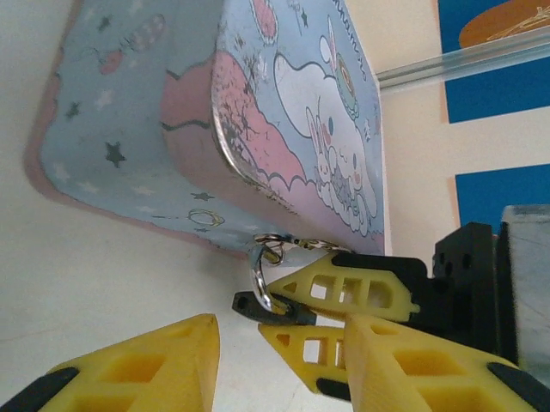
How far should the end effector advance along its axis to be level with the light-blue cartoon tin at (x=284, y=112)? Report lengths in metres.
0.031 metres
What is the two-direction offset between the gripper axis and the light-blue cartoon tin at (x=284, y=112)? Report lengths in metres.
right by 0.001 metres and up by 0.054 metres
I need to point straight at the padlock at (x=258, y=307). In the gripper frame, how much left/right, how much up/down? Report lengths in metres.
left by 0.009 metres and down by 0.030 metres
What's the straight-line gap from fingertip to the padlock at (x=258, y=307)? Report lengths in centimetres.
5.3 centimetres
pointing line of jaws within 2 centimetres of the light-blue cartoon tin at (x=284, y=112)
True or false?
false
